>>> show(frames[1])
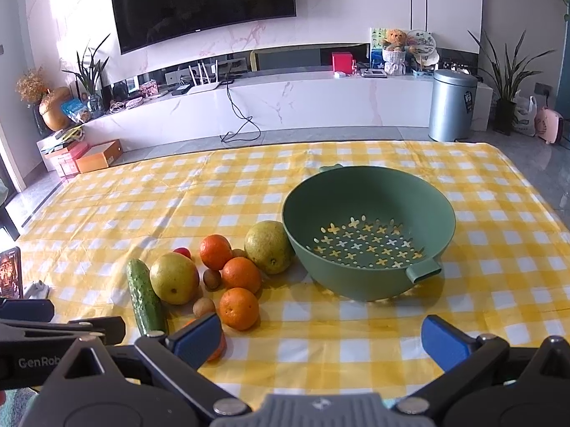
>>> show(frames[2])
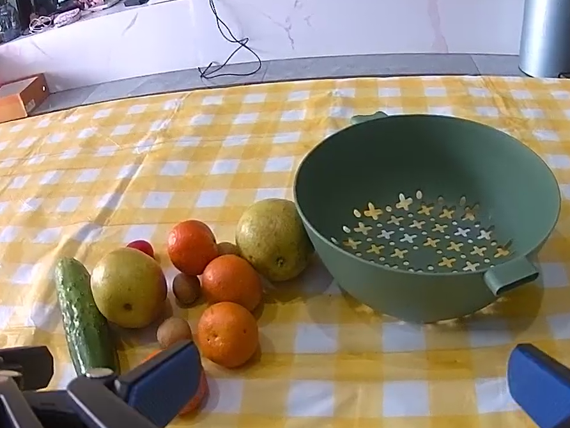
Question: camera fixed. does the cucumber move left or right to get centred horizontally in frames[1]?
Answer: Right

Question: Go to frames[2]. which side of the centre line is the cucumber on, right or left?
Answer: Left

